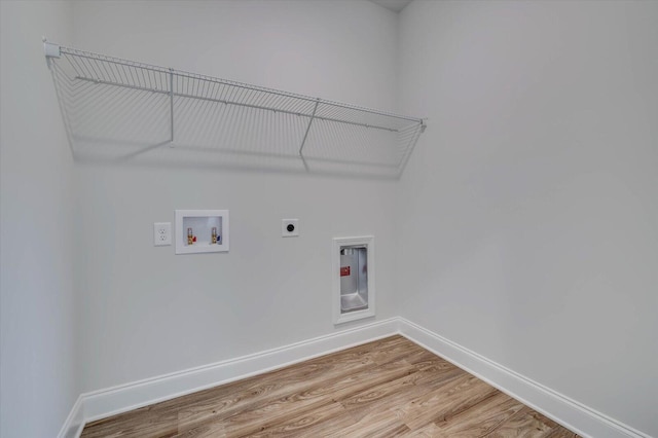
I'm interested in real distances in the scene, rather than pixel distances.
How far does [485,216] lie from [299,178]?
1.21 metres

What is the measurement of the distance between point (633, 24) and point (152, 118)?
2.23 metres

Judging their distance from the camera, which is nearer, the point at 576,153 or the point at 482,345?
the point at 576,153

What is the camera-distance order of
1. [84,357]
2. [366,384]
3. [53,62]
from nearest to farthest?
[53,62]
[84,357]
[366,384]

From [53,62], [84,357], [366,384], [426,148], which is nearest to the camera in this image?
[53,62]

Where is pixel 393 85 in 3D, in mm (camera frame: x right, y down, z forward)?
(538, -1114, 2301)

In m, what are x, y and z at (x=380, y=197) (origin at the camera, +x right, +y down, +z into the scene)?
(0.43, -0.17, 2.25)

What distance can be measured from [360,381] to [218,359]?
0.88 meters

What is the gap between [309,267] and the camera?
1949 millimetres

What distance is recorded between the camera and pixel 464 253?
182 cm

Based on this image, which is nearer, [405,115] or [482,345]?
[482,345]

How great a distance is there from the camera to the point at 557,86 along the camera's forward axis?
4.41 ft

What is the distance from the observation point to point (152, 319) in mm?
1498

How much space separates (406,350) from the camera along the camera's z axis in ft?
6.79

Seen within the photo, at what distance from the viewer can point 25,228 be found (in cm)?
92

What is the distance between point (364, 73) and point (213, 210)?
1.54 metres

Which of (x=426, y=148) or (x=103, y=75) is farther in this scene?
(x=426, y=148)

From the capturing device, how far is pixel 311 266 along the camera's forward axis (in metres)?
1.95

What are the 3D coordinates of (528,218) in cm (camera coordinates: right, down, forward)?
(107, 0, 147)

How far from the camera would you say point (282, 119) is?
182cm

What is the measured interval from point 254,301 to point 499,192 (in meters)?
1.63

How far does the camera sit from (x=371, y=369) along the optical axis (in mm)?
1823

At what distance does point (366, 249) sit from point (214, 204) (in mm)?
1178
